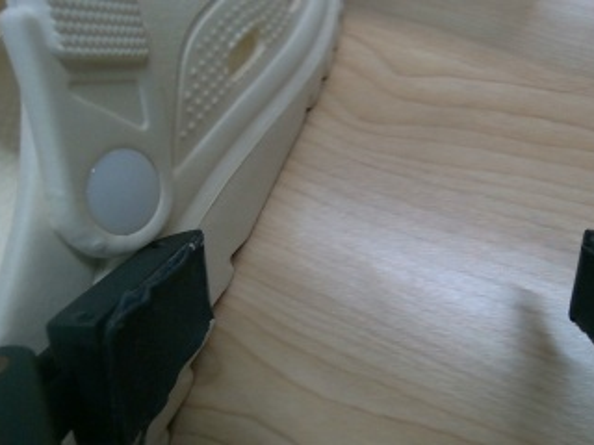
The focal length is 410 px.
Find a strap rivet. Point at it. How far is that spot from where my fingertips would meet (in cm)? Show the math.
Where the fingertips would meet: pixel (385, 245), depth ≈ 11.2 cm
Strap rivet: pixel (123, 191), depth ≈ 6.7 cm
Ahead = object depth - fingertip depth = 6.7 - 11.2 = -4.5 cm
Right of the fingertips ≈ -4.7 cm
Down from the fingertips ≈ -1.2 cm
Straight-line distance = √(ahead² + right² + down²) = √((-4.5)² + (-4.7)² + (-1.2)²) = 6.6 cm
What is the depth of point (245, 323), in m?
0.12
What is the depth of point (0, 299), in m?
0.06
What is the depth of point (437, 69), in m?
0.15
